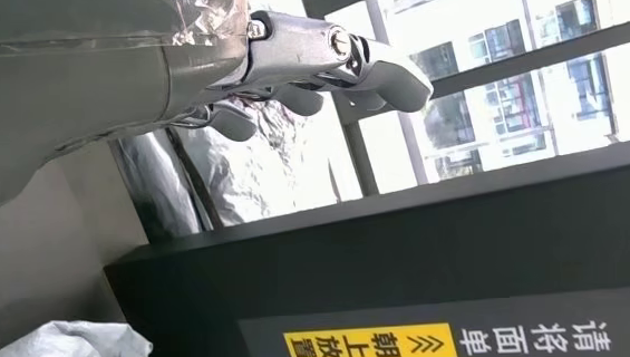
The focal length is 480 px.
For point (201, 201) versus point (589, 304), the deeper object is point (201, 201).
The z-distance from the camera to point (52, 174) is 266 millimeters.
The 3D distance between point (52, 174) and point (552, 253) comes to 252 millimeters.
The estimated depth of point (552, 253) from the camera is 173 millimeters.
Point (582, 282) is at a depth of 171 millimeters.
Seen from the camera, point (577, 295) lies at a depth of 173 millimeters.
